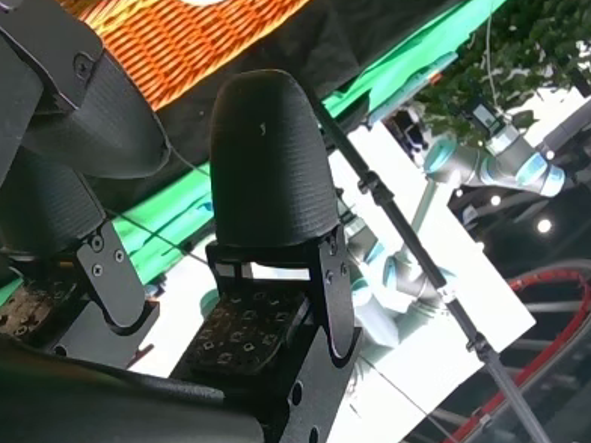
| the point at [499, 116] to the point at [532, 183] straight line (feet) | 0.6 |
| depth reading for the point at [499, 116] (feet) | 4.3 |
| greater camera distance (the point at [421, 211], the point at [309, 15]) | point at [421, 211] |
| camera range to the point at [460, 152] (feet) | 5.3 |
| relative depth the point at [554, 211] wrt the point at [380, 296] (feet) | 9.9 |
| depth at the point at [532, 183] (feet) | 4.6 |
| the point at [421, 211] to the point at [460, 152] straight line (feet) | 0.9 |
